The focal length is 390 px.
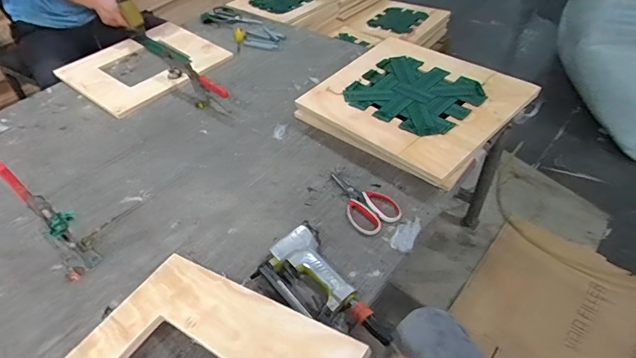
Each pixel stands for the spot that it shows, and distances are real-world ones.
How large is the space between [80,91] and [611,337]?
1.655 m

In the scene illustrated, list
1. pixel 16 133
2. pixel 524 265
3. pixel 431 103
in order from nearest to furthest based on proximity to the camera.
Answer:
1. pixel 431 103
2. pixel 16 133
3. pixel 524 265

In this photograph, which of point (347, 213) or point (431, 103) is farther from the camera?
point (431, 103)

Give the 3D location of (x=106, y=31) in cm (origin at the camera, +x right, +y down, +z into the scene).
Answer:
(-80.9, -56.6, 151.2)

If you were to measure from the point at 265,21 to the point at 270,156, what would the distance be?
2.429ft

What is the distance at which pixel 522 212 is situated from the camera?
1367 millimetres

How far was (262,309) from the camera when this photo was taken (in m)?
0.565

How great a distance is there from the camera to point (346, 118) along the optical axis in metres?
0.916

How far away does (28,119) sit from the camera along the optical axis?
1.120m

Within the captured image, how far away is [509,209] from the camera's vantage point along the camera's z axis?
4.533ft

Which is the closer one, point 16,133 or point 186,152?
point 186,152

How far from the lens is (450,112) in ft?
2.918

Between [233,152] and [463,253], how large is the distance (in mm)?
818

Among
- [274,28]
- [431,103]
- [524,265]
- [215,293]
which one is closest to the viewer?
[215,293]

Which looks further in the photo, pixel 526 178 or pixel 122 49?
pixel 526 178

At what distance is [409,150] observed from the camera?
82.7cm

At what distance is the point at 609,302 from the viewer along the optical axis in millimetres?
1126

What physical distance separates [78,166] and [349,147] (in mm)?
665

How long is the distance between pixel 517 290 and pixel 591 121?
88.2cm

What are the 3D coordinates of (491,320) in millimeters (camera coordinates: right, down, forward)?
(492, 401, 1119)

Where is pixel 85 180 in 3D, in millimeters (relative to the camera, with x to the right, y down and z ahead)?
(-549, 4, 931)

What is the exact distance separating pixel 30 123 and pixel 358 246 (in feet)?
3.265

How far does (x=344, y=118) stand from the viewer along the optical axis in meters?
0.917
